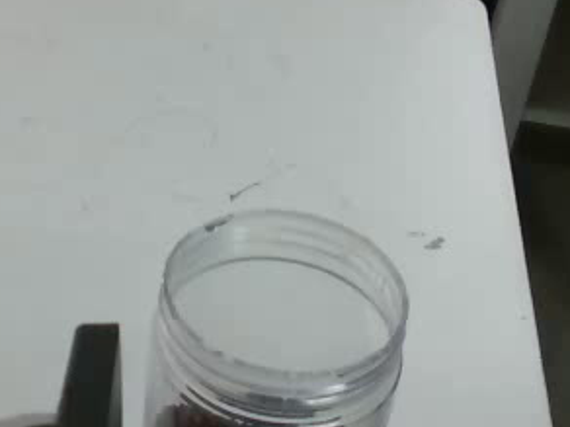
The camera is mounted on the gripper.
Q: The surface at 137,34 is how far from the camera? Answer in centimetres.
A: It's roughly 72.7 centimetres from the lens.
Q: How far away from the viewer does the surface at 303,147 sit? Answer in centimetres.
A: Somewhere near 65.1 centimetres.
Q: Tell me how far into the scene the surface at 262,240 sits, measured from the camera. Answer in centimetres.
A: I'd say 31.2 centimetres.
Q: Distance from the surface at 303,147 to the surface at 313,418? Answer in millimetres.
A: Estimated: 385 millimetres.
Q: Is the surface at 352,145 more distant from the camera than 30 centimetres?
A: yep
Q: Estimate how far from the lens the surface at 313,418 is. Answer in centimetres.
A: The camera is 27.5 centimetres from the surface at 313,418.
